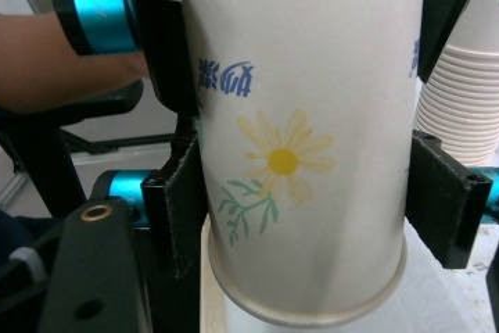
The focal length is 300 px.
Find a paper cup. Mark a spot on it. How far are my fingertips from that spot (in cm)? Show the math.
Where the fingertips would meet: at (302, 183), depth ≈ 11.2 cm
Paper cup: at (308, 114), depth ≈ 6.8 cm
Ahead = object depth − fingertip depth = 6.8 − 11.2 = -4.4 cm
Right of the fingertips ≈ -0.2 cm
Down from the fingertips ≈ -1.8 cm
Total distance = √(ahead² + right² + down²) = √((-4.4)² + (-0.2)² + (-1.8)²) = 4.8 cm
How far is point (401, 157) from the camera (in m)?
0.082
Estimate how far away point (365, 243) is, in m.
0.084
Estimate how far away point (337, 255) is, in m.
0.083
